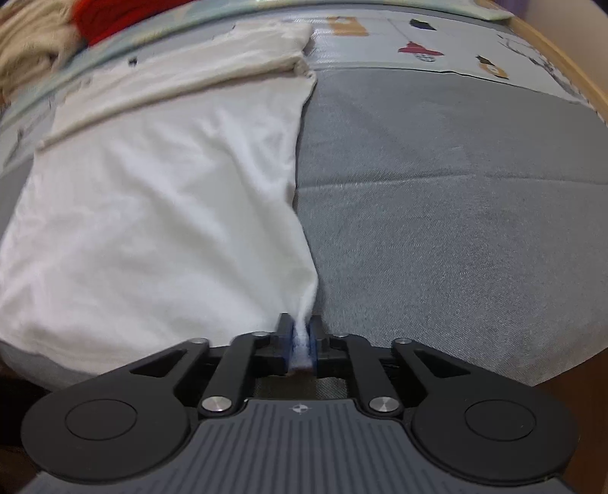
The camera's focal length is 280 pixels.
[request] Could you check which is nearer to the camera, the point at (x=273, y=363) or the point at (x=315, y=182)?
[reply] the point at (x=273, y=363)
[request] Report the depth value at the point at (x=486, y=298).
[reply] 17.5 centimeters
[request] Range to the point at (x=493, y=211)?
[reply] 20.5 centimeters
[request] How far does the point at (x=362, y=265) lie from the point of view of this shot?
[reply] 19.4 centimeters
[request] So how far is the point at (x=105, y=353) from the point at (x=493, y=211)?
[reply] 32.0 centimeters
